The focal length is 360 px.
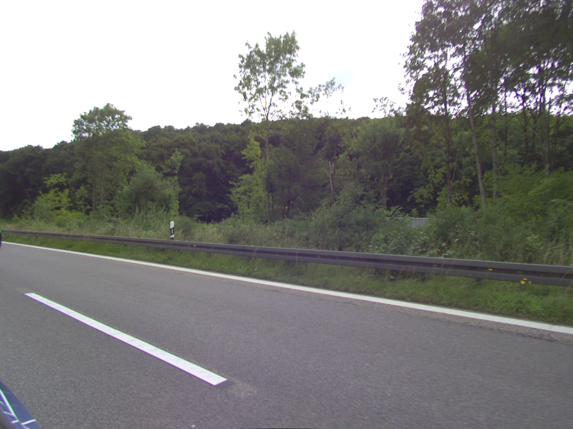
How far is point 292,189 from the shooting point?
2606cm

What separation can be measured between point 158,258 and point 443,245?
9.28 meters

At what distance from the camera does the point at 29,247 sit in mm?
19737

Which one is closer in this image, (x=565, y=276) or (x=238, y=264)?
(x=565, y=276)

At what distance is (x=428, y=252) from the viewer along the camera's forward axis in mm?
7979

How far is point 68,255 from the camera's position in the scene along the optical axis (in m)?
15.4

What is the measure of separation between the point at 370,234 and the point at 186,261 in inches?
227

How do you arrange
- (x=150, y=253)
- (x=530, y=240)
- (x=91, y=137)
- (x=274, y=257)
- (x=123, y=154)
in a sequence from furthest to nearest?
(x=123, y=154) > (x=91, y=137) > (x=150, y=253) > (x=274, y=257) > (x=530, y=240)

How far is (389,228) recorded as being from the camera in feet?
33.3

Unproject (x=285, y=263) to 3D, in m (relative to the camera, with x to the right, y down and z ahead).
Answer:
(-0.02, 1.26, 9.38)

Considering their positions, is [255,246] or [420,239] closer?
[420,239]

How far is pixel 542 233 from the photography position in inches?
312

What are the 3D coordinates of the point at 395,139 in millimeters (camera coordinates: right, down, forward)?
(7888, -5278, 25992)

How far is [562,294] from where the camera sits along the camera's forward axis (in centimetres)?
578

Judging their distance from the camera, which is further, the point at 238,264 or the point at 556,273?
the point at 238,264

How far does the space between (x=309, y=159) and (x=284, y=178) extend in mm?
2909

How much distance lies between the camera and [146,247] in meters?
13.5

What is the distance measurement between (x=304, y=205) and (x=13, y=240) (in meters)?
20.1

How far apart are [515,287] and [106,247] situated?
1482cm

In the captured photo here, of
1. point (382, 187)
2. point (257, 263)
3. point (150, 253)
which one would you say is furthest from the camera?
point (382, 187)

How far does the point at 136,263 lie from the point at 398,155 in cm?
2044

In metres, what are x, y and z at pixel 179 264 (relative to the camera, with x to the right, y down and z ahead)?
(-3.36, 1.53, 11.23)

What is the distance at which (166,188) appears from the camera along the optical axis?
4145 centimetres
